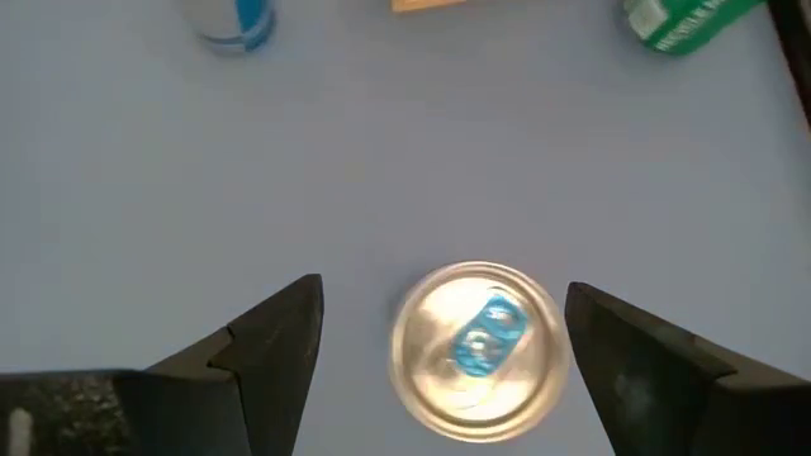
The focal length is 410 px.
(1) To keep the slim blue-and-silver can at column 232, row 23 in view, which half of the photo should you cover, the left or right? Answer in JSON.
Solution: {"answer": "right"}
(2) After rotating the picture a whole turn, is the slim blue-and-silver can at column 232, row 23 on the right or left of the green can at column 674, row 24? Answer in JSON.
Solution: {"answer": "left"}
